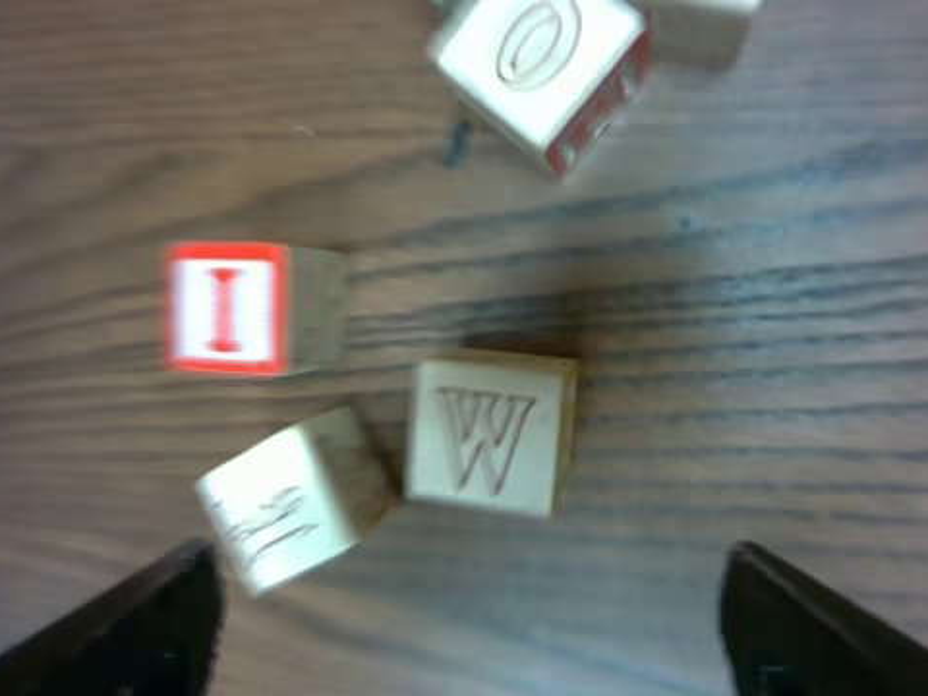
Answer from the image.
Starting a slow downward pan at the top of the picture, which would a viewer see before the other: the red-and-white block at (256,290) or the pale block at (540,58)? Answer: The pale block.
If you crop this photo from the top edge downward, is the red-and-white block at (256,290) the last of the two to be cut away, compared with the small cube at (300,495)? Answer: No.
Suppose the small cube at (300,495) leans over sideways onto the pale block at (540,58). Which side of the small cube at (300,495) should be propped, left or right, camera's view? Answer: Right.
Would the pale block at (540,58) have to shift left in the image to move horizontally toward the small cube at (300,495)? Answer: Yes.
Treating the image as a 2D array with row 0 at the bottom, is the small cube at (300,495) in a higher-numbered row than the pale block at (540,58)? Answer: No.
